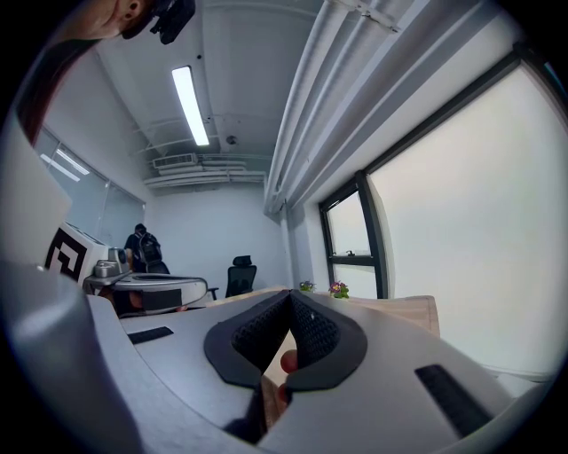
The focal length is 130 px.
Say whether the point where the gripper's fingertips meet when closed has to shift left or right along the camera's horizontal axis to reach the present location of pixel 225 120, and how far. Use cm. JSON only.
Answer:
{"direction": "left", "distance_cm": 109.7}

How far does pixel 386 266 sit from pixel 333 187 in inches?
41.79

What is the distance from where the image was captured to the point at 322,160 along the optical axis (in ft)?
4.482

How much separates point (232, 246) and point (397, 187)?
2.832 meters

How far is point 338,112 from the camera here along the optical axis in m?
0.762

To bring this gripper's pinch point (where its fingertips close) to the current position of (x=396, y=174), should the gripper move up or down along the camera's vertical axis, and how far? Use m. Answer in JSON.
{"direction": "up", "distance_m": 0.482}

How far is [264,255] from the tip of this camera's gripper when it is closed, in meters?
2.813

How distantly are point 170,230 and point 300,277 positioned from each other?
9.660 ft

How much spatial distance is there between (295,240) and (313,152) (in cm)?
173.5

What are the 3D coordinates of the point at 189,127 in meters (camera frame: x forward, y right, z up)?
(1.356, -1.400, 1.379)

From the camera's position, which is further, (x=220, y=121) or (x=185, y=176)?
(x=185, y=176)

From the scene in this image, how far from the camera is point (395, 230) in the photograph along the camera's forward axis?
976mm

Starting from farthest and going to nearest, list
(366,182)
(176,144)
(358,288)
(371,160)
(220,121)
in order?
1. (176,144)
2. (220,121)
3. (358,288)
4. (366,182)
5. (371,160)

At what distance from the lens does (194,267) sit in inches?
93.23

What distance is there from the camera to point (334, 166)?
1.229 meters

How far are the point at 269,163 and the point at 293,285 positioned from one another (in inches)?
104.45

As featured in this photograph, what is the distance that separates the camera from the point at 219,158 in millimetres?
2549

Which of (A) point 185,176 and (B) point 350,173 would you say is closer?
(B) point 350,173

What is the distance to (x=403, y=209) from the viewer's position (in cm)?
88.6

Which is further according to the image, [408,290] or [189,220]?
[189,220]

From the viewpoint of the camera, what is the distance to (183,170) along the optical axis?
2208 mm

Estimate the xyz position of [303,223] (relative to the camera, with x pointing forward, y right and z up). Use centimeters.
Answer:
(211.2, 22.5, 3.1)

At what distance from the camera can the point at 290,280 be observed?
240.5 centimetres

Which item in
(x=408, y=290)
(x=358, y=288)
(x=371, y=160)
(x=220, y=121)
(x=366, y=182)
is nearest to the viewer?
(x=408, y=290)

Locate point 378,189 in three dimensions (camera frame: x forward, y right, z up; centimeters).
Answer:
(110.7, 83.4, 34.5)

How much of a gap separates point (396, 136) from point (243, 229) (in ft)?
9.338

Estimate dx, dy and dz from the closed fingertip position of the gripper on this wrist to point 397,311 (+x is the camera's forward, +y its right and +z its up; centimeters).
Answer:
(35.4, 50.7, -34.8)
